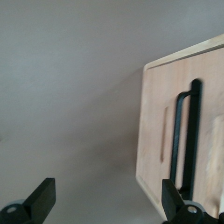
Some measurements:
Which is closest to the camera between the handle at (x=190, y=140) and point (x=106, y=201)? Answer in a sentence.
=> The handle at (x=190, y=140) is in front.
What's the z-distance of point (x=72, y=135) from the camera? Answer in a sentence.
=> That's 48.4 cm.
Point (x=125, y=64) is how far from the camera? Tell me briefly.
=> Estimated at 49.4 cm.
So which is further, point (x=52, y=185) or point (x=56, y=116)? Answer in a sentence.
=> I'd go with point (x=56, y=116).
